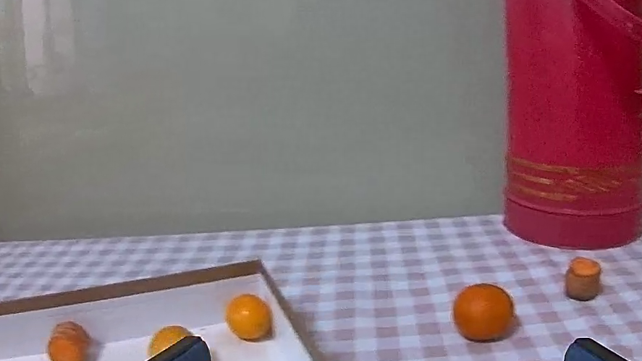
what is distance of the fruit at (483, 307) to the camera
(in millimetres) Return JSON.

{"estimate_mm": 346}

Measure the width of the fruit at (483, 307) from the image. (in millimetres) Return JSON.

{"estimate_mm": 41}

